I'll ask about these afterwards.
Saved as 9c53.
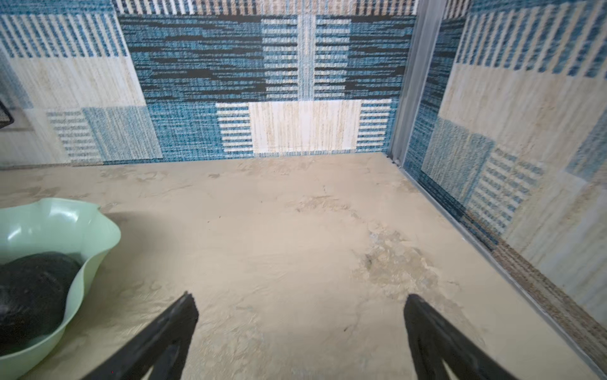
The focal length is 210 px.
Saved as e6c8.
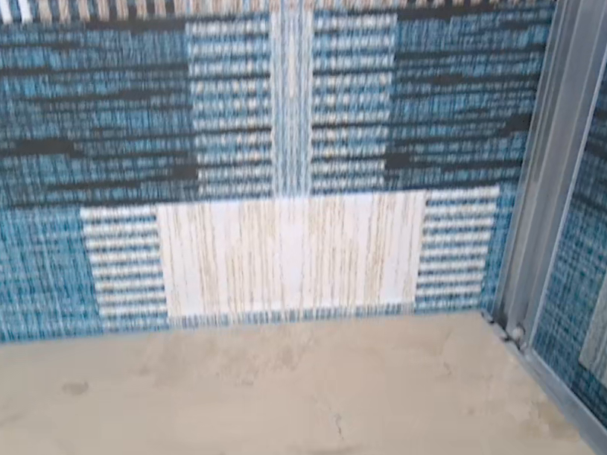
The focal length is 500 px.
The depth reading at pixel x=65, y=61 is 42 cm.
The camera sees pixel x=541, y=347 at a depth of 52 cm.
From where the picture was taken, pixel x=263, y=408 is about 37 cm away.
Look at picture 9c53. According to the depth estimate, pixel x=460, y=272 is 25 cm from the camera.
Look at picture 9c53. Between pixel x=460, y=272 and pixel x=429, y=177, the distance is 25 cm.
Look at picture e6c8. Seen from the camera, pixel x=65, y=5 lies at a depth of 41 cm.
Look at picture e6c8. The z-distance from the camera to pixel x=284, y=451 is 33 cm.
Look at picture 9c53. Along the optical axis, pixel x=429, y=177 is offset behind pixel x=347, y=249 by 18 cm.
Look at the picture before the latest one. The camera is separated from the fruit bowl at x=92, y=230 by 23 cm.
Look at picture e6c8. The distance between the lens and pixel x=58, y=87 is 42 cm.
